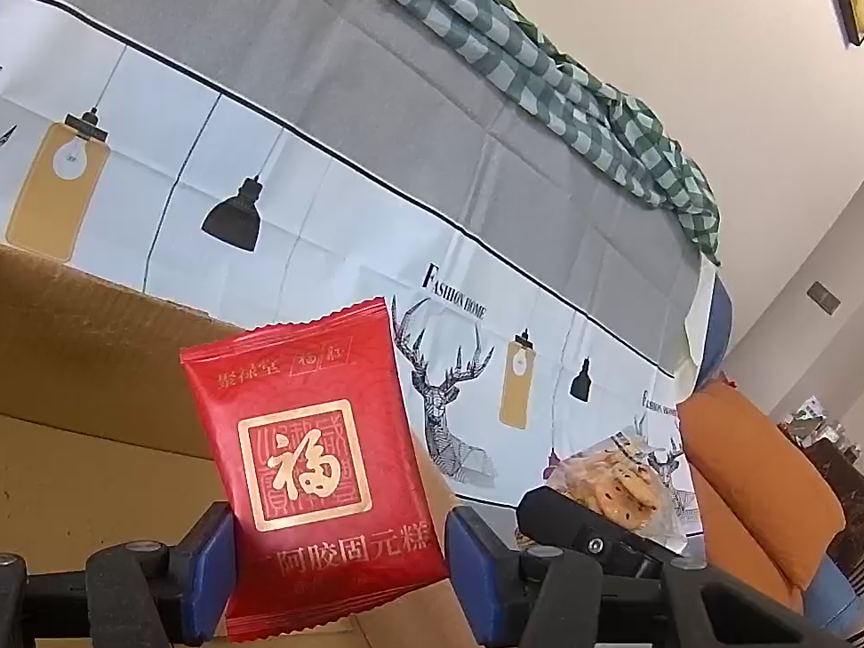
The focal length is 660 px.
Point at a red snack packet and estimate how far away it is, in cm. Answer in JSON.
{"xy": [299, 405], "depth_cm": 15.7}
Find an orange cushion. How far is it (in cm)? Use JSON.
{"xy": [767, 482], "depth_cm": 115.6}
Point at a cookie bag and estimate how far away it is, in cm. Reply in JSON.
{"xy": [610, 478], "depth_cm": 21.6}
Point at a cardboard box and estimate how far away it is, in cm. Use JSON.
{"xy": [42, 434], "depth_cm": 34.7}
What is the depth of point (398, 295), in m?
0.73
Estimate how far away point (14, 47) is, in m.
0.44
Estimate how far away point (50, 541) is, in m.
0.30
